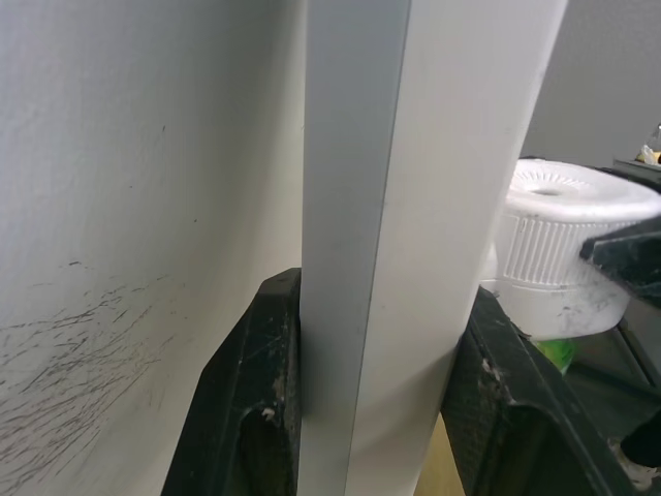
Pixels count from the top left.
Query: What's the length of the vector from the spot at x=570, y=220 to the spot at x=418, y=448, in meters? Return JSON.
Result: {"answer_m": 0.071}
Query: Which of the two, the spot at x=105, y=332 or the spot at x=418, y=448, is further from the camera? Return JSON.
Result: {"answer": "spot at x=105, y=332"}
Query: Is the spot at x=445, y=144 further back in the scene than the spot at x=66, y=273? Return JSON.
Result: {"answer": false}
Query: Where along the depth axis is the spot at x=371, y=214, counting from the camera, in meters? Return JSON.
Result: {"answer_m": 0.057}
Query: Relative to the camera, is the spot at x=353, y=414 farther off than the spot at x=570, y=220? Return JSON.
Result: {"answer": false}
Query: If I drew a straight line from the spot at x=353, y=414 to the spot at x=371, y=214, how long would it be, in meters? Return JSON.
Result: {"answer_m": 0.039}
